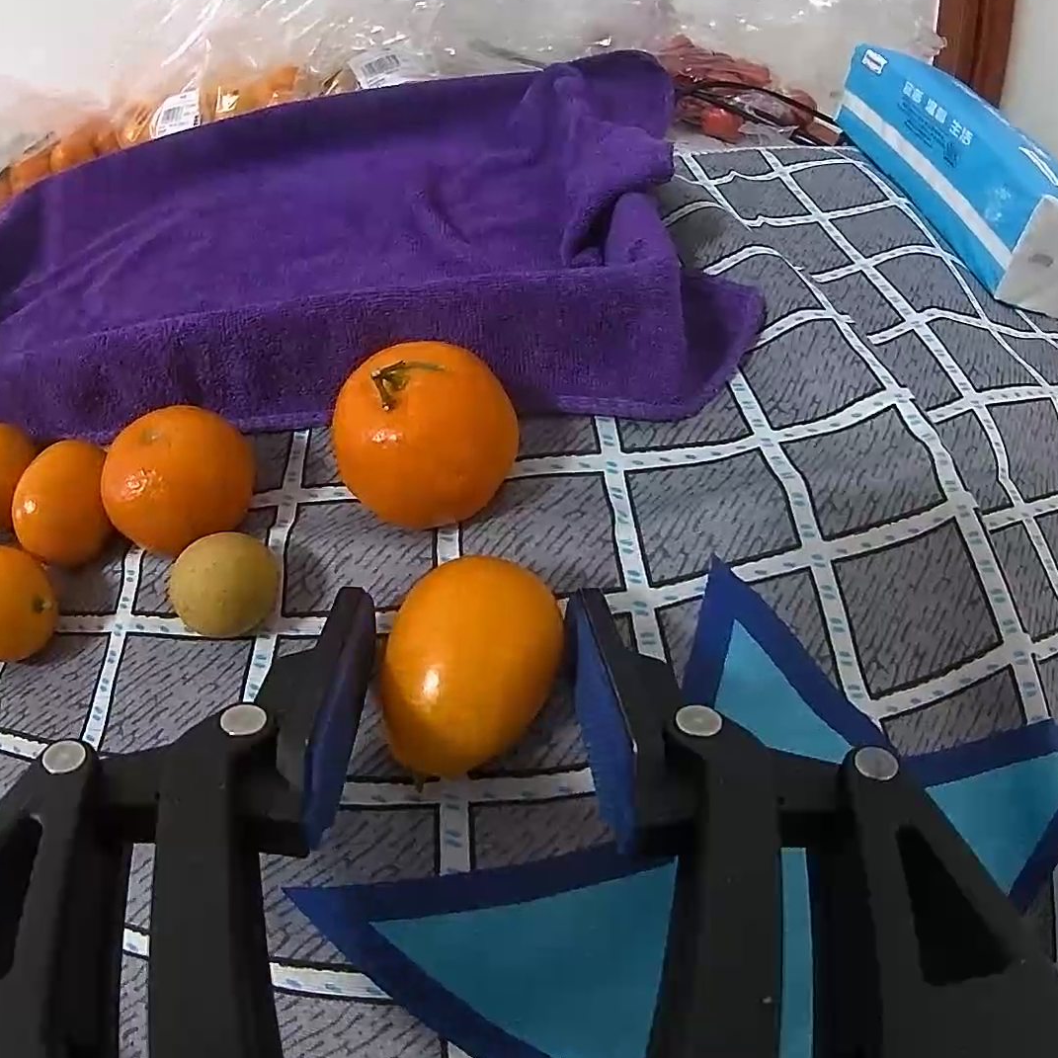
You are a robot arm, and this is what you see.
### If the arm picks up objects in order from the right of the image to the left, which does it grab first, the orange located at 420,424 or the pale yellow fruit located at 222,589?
The orange.

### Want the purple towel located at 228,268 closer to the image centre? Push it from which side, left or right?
Left.

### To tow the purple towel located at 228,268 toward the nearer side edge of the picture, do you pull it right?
No.

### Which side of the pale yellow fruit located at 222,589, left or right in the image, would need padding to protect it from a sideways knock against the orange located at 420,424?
Right.

